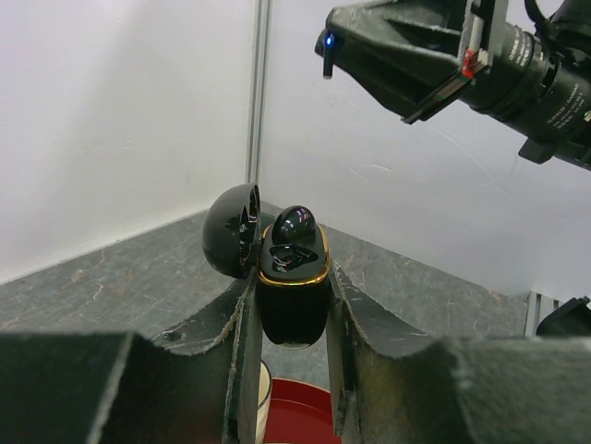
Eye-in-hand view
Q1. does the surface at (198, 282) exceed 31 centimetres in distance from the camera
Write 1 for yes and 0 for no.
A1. 1

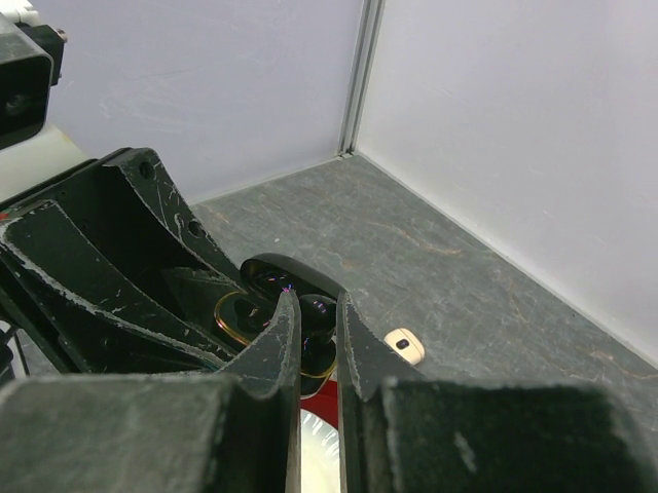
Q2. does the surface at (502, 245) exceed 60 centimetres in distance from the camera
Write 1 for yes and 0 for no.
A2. 1

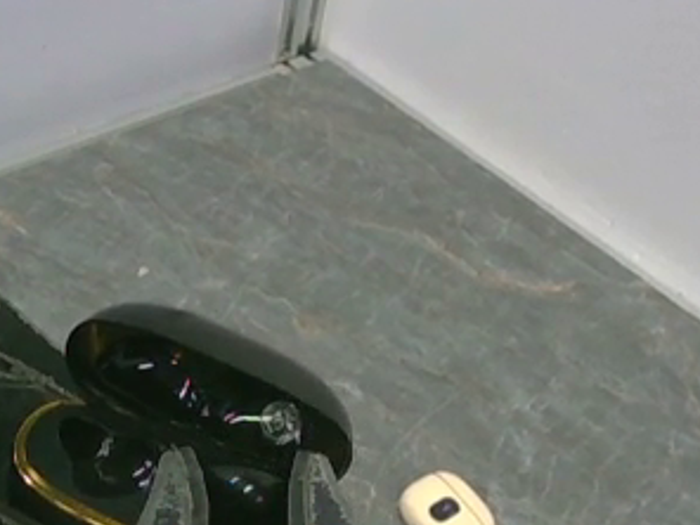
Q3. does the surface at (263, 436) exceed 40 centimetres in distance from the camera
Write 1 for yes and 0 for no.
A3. 0

